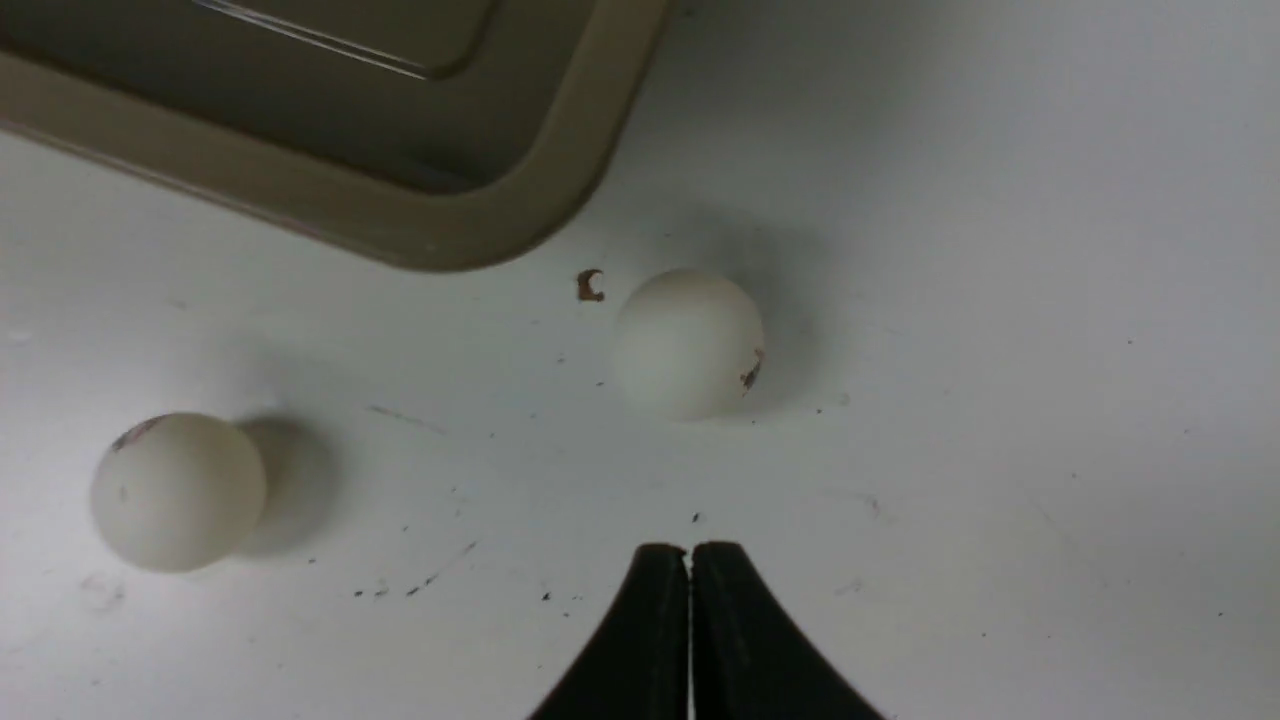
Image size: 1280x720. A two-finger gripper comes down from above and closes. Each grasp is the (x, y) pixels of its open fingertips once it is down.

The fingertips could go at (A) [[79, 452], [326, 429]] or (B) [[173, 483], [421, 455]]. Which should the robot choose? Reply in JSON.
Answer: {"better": "A", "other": "finger_hits_object"}

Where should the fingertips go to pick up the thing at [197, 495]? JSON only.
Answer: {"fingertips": [[195, 610], [211, 379]]}

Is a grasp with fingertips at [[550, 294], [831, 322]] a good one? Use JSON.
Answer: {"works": true}

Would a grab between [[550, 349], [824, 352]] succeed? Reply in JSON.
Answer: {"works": true}

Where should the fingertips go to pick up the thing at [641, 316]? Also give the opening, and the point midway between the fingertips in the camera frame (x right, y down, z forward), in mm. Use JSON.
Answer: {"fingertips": [[578, 331], [792, 375]], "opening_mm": 60, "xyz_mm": [7, -6, 250]}

